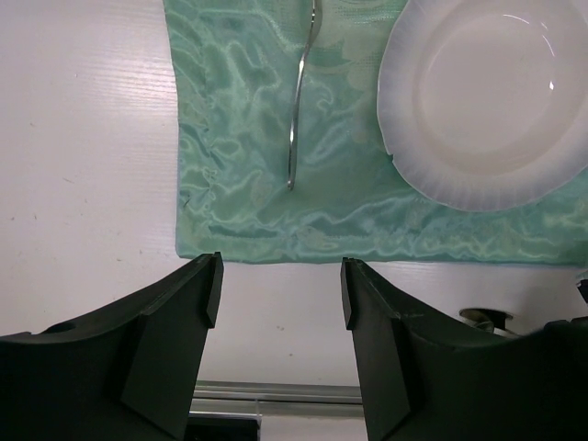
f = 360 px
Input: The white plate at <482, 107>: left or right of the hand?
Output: Right.
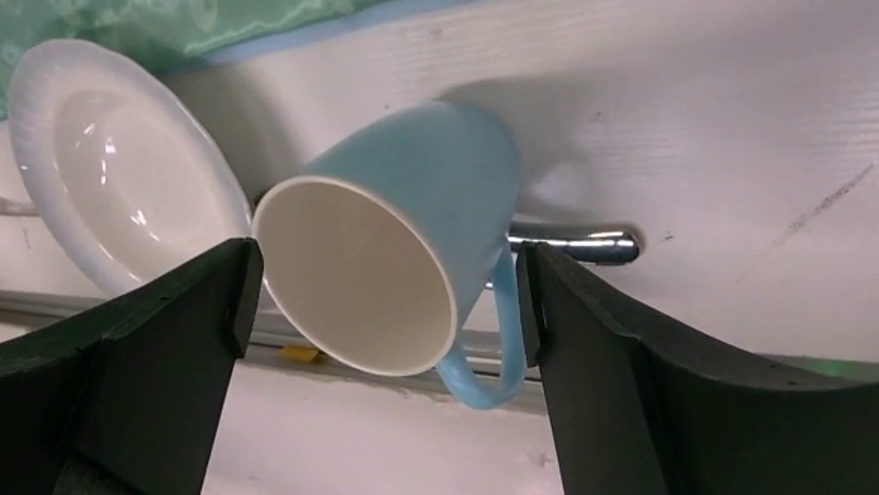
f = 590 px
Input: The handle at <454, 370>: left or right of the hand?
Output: Right.
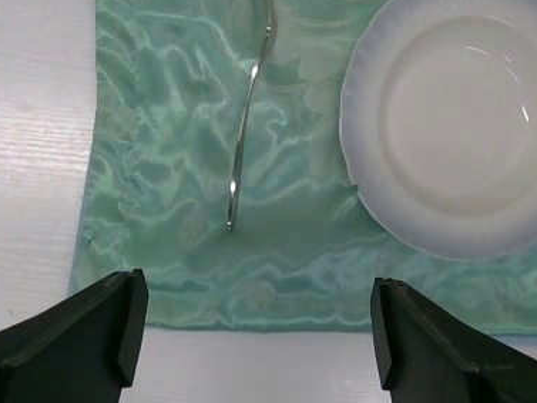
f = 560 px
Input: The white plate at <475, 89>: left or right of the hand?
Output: Right.
